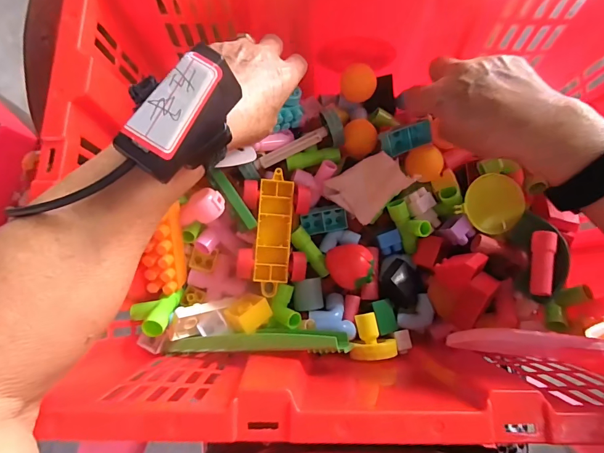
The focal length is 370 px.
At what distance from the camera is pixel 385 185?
1.134 ft

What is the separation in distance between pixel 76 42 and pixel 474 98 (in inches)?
11.72

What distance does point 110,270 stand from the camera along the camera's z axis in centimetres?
21.4

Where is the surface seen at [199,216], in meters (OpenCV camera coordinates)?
(-0.091, -0.009, 0.334)

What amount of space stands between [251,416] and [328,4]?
33.0 cm

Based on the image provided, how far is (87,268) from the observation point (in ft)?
0.671

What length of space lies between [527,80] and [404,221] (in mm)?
159

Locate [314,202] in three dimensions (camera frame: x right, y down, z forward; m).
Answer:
(0.013, -0.025, 0.392)

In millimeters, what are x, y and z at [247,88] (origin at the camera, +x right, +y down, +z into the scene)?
(-39, -98, 266)

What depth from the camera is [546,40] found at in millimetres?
354

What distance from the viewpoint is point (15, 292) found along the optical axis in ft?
0.614

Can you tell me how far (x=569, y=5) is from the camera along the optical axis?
1.041ft

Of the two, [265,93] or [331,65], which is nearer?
[265,93]

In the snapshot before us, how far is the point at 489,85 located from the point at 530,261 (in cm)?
16.9

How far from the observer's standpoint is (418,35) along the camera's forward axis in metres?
0.352

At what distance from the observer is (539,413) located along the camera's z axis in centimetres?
22.3

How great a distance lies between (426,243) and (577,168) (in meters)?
0.154

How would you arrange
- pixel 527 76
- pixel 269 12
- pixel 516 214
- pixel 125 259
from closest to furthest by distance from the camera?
pixel 125 259 → pixel 527 76 → pixel 269 12 → pixel 516 214

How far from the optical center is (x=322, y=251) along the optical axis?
381mm

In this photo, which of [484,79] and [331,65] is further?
[331,65]

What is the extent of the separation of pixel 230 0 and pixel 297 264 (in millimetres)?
238

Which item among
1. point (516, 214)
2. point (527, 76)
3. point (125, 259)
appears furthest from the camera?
point (516, 214)

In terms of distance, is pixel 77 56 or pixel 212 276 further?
pixel 212 276
